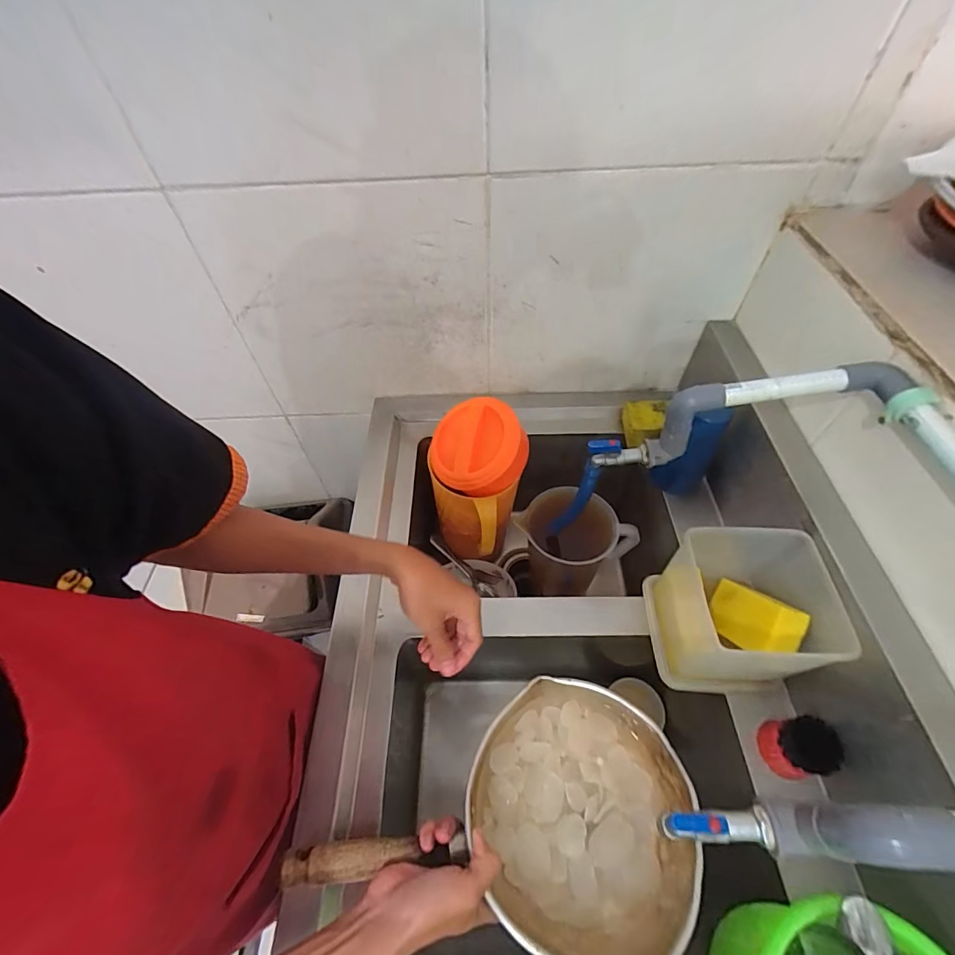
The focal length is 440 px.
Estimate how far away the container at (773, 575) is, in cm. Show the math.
Edge pixels: (646, 617), (849, 617)
Physical size parallel to the image plane: about 23.5 cm
Size in pixels = 849 - 646 = 203 px
Depth = focal length * physical size / size in pixels = 440 * 23.5 / 203 = 50.9 cm
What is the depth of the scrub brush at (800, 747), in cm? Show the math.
Edge pixels: (757, 747), (844, 747)
Physical size parallel to the image plane: about 9.1 cm
Size in pixels = 844 - 757 = 87 px
Depth = focal length * physical size / size in pixels = 440 * 9.1 / 87 = 46.0 cm
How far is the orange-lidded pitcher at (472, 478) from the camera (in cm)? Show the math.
Edge pixels: (502, 400), (456, 557)
Physical size parallel to the image plane: about 27.0 cm
Size in pixels = sqrt((502 - 456)^2 + (557 - 400)^2) = 164 px
Depth = focal length * physical size / size in pixels = 440 * 27.0 / 164 = 72.4 cm
